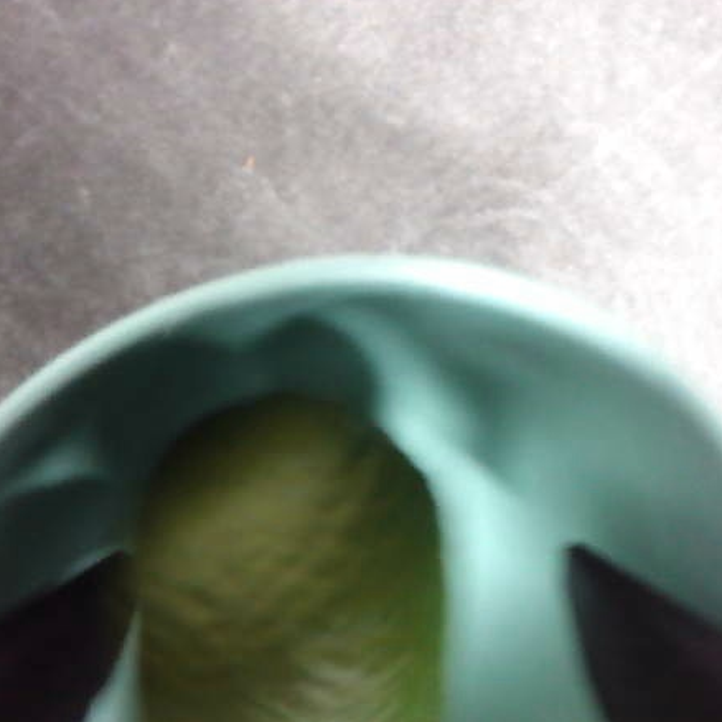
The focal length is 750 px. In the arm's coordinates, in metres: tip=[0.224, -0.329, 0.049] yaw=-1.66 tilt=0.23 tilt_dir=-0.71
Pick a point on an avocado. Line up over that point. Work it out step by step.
Avocado: pixel (285, 594)
Spot straight below the gripper: (353, 567)
Gap right in the picture ≈ -0.012 m
Gap up in the picture ≈ 0.006 m, ignoring height (the point only appears below the landing spot because of the viewpoint)
Picture right, in the arm's axes = (cos(yaw), sin(yaw)) = (cos(-1.66), sin(-1.66)) = (-0.089, -0.996)
Picture up, in the arm's axes = (-sin(yaw), cos(yaw)) = (0.996, -0.089)
Move = gap right * picture right + gap up * picture up = -0.012 * (-0.089, -0.996) + 0.006 * (0.996, -0.089) = (0.007, 0.011) m
Target = tip + move = (0.224, -0.329) + (0.007, 0.011) = (0.231, -0.318) m
Length of the move = sqrt(0.007^2 + 0.011^2) = 0.013 m
Lined up to begin with (within 0.02 m)? 0.013 < 0.02, so yes
